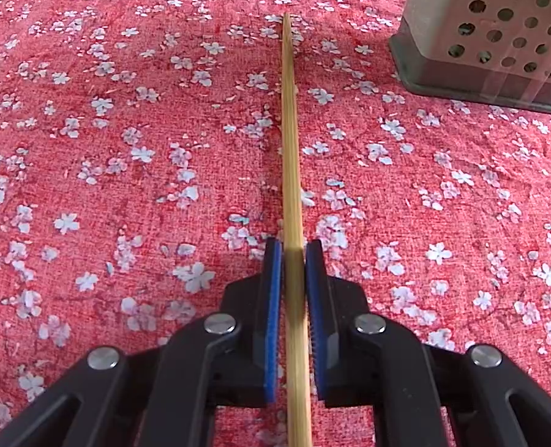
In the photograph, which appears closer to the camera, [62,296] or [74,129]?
[62,296]

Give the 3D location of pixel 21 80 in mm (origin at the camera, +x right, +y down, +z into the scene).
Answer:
(-150, -76, 171)

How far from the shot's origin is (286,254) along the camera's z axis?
12.8 cm

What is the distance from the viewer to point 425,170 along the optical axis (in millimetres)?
162

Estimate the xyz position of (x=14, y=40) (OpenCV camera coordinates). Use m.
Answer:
(-0.182, -0.115, 0.190)

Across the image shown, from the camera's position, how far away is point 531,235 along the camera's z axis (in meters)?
0.148

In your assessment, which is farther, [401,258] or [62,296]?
[401,258]

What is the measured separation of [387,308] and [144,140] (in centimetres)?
12.2

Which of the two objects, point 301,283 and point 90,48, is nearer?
point 301,283

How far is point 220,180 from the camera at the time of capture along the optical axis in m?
0.151

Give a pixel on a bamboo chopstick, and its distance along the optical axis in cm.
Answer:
[291, 142], 15.5 cm

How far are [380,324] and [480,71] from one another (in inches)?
6.76

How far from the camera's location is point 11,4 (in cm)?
21.4

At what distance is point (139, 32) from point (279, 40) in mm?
87

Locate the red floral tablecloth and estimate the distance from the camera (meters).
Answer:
(48, 160), 0.147 meters

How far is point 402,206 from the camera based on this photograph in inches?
5.97

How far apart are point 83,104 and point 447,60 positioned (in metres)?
0.192

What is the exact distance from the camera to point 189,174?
151 millimetres

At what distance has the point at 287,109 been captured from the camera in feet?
0.544
